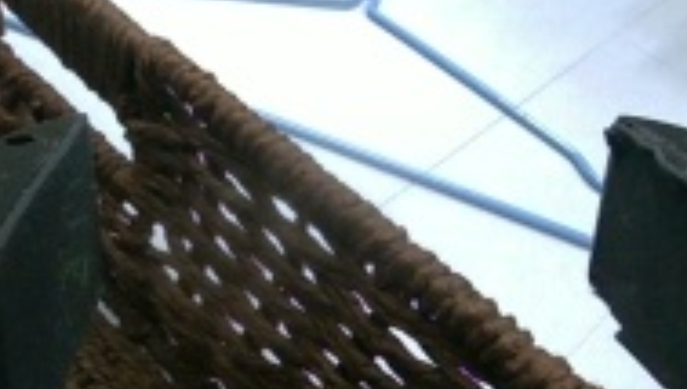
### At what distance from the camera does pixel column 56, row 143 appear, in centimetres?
~10.1 centimetres

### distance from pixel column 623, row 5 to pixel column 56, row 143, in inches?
~16.2 inches

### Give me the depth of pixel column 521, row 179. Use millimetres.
~343 millimetres

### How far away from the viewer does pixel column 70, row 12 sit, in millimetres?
~202 millimetres

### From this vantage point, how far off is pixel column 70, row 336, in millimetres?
~100 millimetres

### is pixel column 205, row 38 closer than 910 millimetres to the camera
yes

